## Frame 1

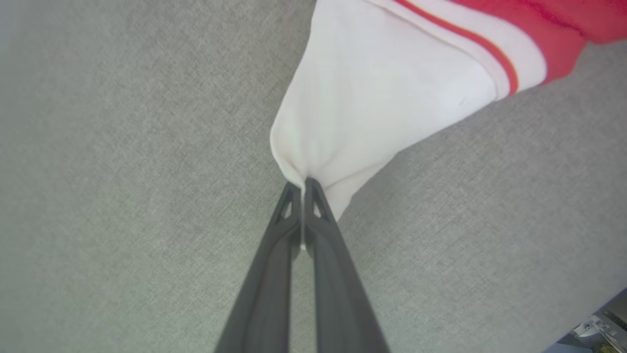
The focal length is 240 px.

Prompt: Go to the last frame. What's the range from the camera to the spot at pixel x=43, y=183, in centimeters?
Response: 18.1cm or so.

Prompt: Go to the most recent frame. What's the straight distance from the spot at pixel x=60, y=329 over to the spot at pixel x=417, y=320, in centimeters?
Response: roughly 31.0cm

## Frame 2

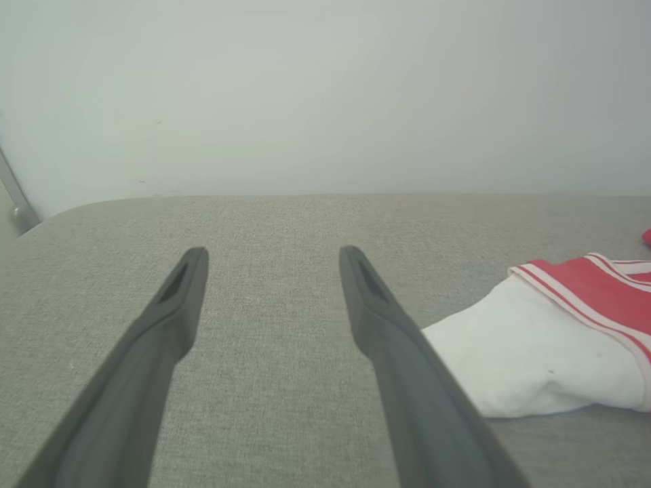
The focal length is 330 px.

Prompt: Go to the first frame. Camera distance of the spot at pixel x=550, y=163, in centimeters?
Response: The spot at pixel x=550, y=163 sits about 13.6cm away.

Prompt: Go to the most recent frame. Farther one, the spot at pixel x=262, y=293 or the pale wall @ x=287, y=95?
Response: That would be the pale wall @ x=287, y=95.

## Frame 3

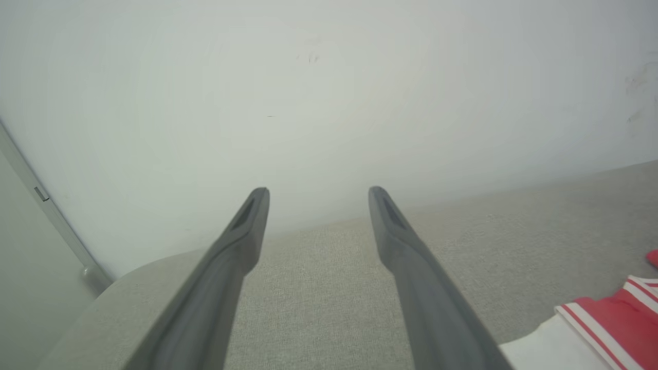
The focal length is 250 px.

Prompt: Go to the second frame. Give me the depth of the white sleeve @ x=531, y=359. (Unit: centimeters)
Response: Around 18.4cm.

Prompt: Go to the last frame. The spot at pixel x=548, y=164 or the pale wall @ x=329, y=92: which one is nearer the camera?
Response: The pale wall @ x=329, y=92 is closer to the camera.

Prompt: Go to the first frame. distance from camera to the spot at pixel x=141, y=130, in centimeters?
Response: Roughly 15.9cm.

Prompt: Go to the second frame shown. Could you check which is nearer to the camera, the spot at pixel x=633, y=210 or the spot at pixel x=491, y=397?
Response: The spot at pixel x=491, y=397 is nearer.

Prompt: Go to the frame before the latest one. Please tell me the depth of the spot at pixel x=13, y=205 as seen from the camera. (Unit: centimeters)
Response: The spot at pixel x=13, y=205 sits about 59.8cm away.

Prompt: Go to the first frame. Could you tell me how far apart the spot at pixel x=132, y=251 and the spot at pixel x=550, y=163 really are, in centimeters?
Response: Close to 28.4cm.

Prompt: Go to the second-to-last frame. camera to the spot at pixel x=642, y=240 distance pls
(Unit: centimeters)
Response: Somewhere near 32.5cm.

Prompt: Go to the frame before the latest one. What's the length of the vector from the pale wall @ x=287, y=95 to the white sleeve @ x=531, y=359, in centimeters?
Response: I'd say 48.2cm.

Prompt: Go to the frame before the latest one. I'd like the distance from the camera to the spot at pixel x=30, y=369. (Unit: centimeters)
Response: I'd say 19.3cm.

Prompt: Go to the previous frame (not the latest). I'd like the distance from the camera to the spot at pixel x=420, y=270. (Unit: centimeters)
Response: Roughly 28.0cm from the viewpoint.

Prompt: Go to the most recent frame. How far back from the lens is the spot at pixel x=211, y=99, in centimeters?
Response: Maybe 50.2cm.

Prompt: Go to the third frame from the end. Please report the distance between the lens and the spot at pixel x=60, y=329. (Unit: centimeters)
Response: Looks like 20.3cm.

